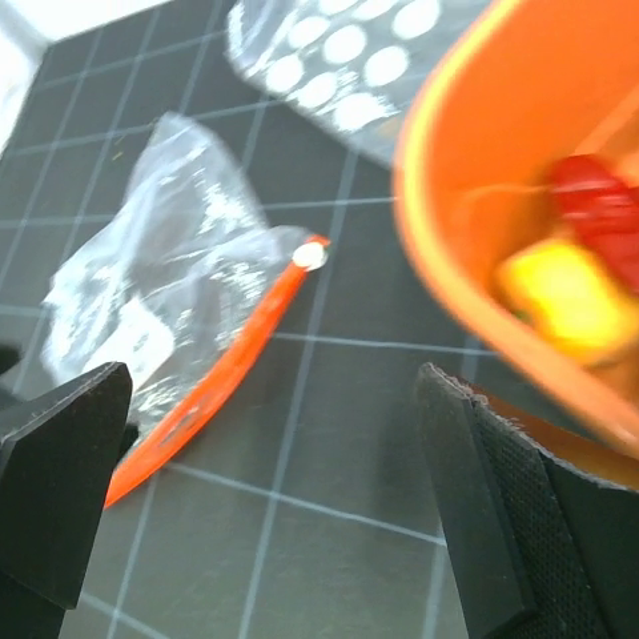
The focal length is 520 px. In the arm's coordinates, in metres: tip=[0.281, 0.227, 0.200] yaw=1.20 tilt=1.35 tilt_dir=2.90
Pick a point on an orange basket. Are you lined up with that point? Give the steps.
Orange basket: pixel (550, 80)
Where the gripper would land, going straight down: (441, 473)
Error right in the picture ≈ 0.094 m
Error up in the picture ≈ 0.128 m
Picture right, in the arm's axes = (cos(yaw), sin(yaw)) = (cos(1.20), sin(1.20)) = (0.362, 0.932)
Picture up, in the arm's axes = (-sin(yaw), cos(yaw)) = (-0.932, 0.362)
Move = error right * picture right + error up * picture up = 0.094 * (0.362, 0.932) + 0.128 * (-0.932, 0.362) = (-0.085, 0.134) m
New position = tip + move = (0.281, 0.227) + (-0.085, 0.134) = (0.196, 0.361) m
Distance to move = sqrt((-0.085)^2 + 0.134^2) = 0.159 m
Lined up (within 0.02 m)? 0.159 >= 0.02, so no
